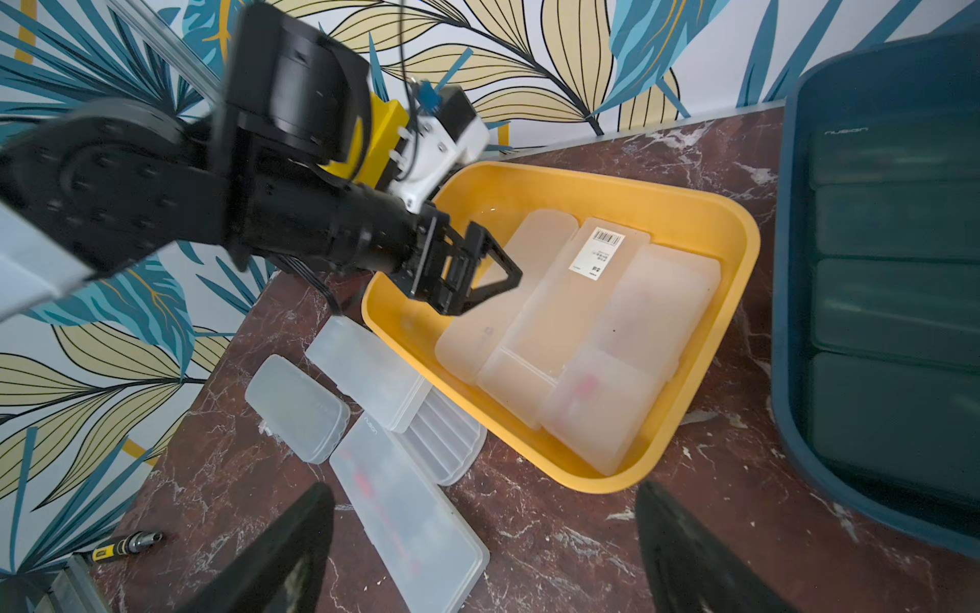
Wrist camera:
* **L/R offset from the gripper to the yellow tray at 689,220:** right: 7.2 inches
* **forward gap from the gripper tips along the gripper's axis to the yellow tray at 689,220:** 9.6 inches
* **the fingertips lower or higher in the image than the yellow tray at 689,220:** lower
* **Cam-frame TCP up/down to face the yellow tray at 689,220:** up
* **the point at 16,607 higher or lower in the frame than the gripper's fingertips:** lower
